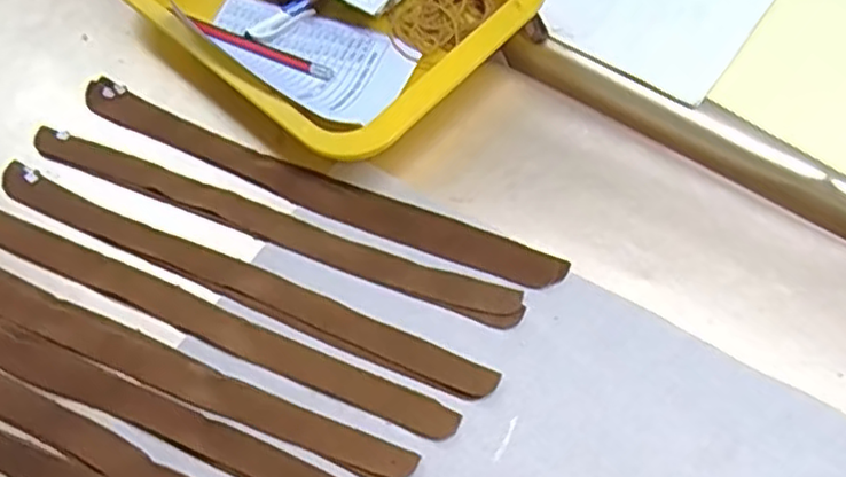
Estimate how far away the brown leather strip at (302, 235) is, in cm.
44.5
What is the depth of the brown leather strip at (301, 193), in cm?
46.1
